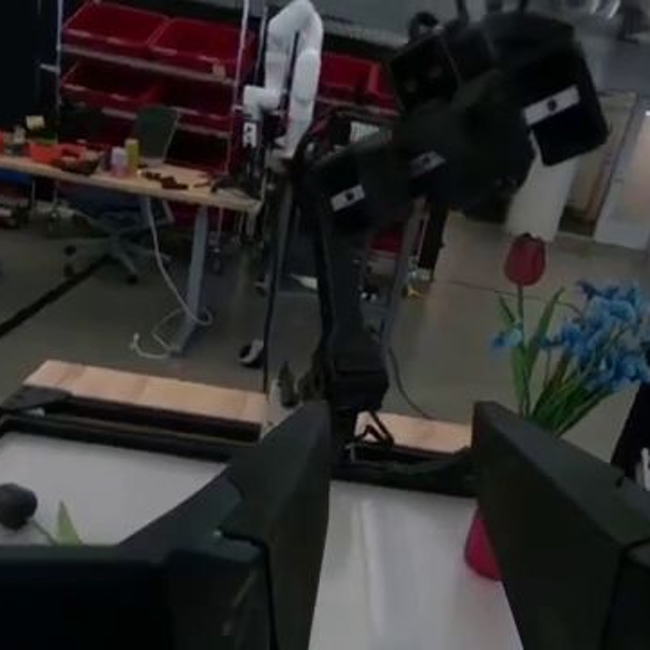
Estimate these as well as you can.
To reach the blue blossoms near x=587, y=343, the hand has to go right.
Moving straight along its axis, the tool tip reaches the level of the blue blossoms near x=587, y=343 after 328 mm.
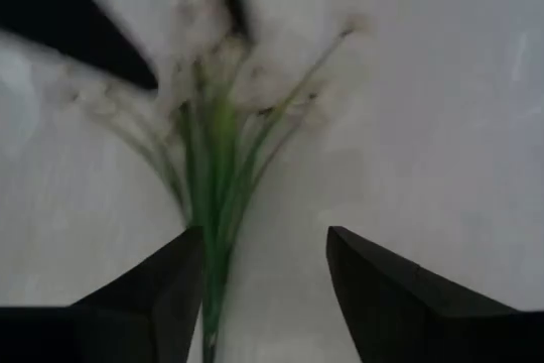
To reach the stems near x=214, y=192, the hand has to go left.
Moving straight along its axis, the tool tip reaches the level of the stems near x=214, y=192 after 96 mm.
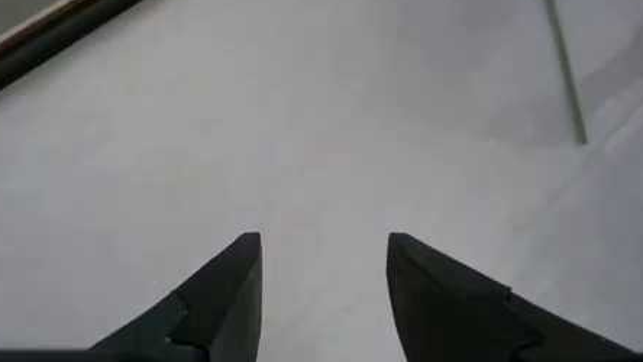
To reach the thin green stem near x=556, y=28, the hand has to go right.
Moving straight along its axis, the tool tip reaches the level of the thin green stem near x=556, y=28 after 341 mm.
